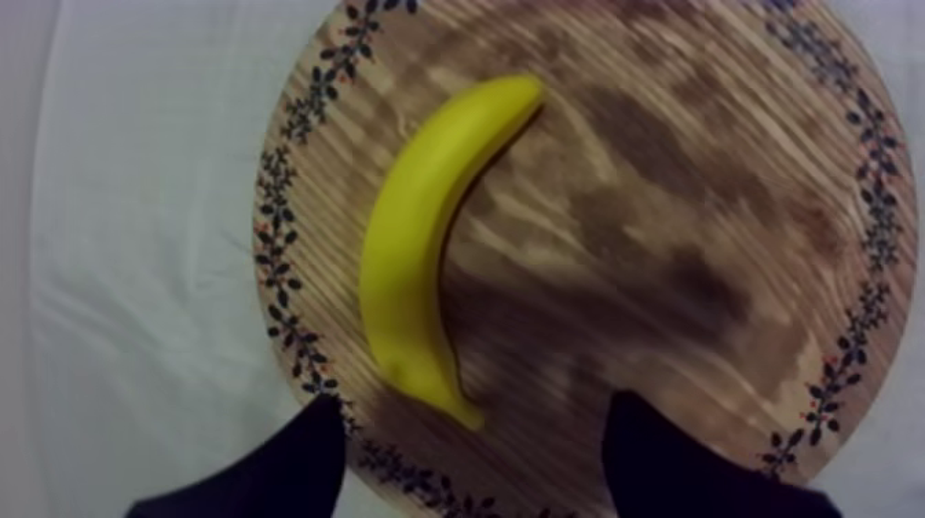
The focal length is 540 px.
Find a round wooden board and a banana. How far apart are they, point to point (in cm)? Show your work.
Round wooden board: at (679, 266), depth ≈ 22.1 cm
Banana: at (479, 119), depth ≈ 22.6 cm
Gap in the image plane ≈ 10.9 cm
Depth gap = 22.6 − 22.1 = 0.5 cm
Total distance = √(gap in the image plane² + depth gap²) = √(10.9² + 0.5²) = 10.9 cm
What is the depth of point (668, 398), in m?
0.229
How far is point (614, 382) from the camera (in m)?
0.235
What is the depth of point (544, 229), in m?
0.236
